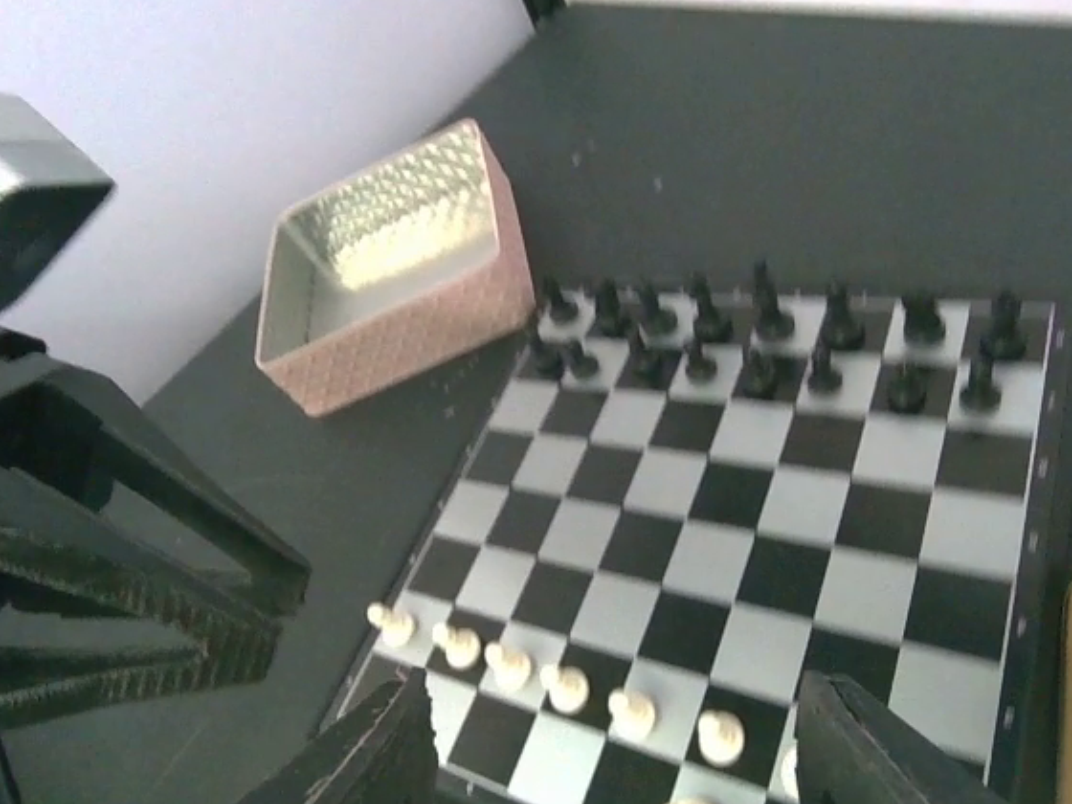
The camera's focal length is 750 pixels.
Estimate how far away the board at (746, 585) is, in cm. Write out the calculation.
Physical size ≈ 26.0 cm
Edge pixels: (429, 534), (1034, 633)
Apparent size = √((1034 − 429)² + (633 − 534)²) = 613 px
Depth = focal length × physical size / apparent size = 750 × 26.0 / 613 = 31.8 cm
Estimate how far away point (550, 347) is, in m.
0.409
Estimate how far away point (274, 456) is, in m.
0.480
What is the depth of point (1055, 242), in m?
0.350
